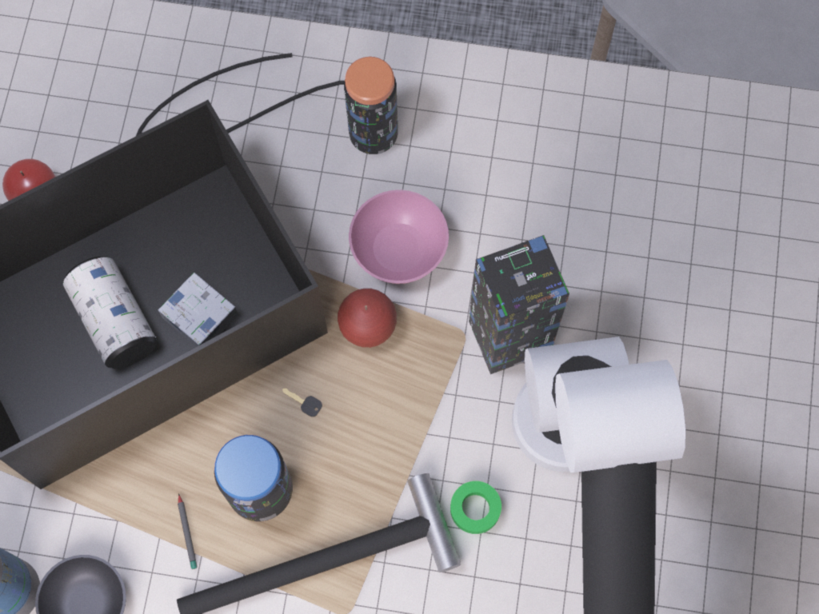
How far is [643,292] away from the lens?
5.520 feet

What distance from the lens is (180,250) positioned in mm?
1697

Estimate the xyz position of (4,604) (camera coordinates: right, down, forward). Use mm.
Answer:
(-429, 315, 1471)

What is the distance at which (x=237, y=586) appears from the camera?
1.55 meters

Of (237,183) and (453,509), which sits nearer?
(453,509)

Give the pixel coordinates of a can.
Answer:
(109,312)

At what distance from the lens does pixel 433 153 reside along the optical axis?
1.74 meters

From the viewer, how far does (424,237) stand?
1.70 m

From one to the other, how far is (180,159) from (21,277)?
0.24m

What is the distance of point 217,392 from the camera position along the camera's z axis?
1.64 meters

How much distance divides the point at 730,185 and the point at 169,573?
824mm

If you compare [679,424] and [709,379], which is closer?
[679,424]

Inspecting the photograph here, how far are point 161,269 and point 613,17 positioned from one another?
996 mm

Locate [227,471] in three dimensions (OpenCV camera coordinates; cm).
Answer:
(-19.4, 17.5, 148.1)

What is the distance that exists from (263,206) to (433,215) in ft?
0.75

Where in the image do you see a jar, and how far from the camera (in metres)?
(371, 105), 1.615 metres

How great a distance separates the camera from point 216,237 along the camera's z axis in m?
1.70

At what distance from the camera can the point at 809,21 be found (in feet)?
7.49

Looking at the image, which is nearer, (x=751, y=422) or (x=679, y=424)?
(x=679, y=424)
